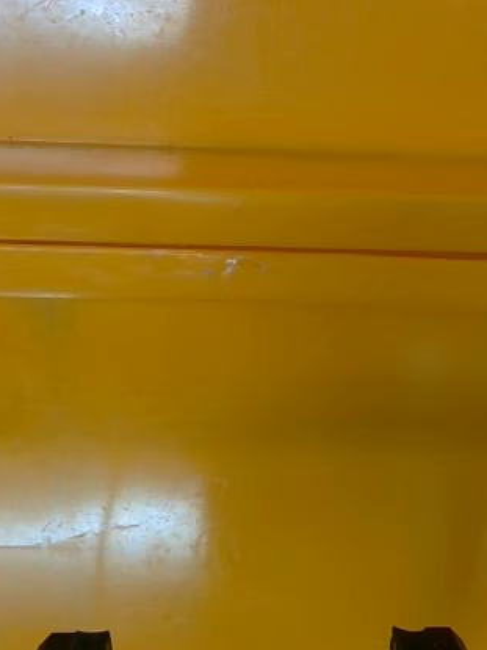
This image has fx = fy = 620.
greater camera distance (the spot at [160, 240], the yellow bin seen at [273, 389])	The yellow bin seen at [273, 389]
